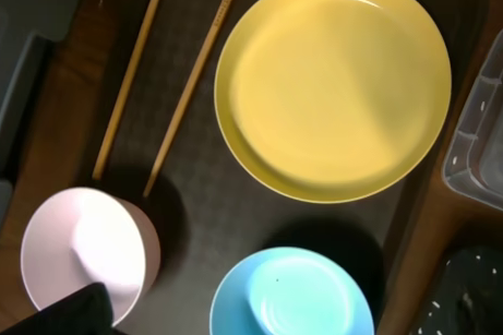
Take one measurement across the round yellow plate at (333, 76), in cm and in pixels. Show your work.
Physical size ≈ 18.6 cm
Edge pixels: (215, 95), (448, 95)
Apparent size = 448 - 215 = 233 px
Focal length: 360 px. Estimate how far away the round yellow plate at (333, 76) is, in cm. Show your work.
Distance = focal length × physical size / apparent size = 360 × 18.6 / 233 = 28.7 cm
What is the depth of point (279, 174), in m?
0.303
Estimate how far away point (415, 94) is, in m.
0.282
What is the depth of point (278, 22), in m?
0.306
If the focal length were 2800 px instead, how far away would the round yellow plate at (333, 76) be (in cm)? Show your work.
Distance = focal length × physical size / apparent size = 2800 × 18.6 / 233 = 223.5 cm
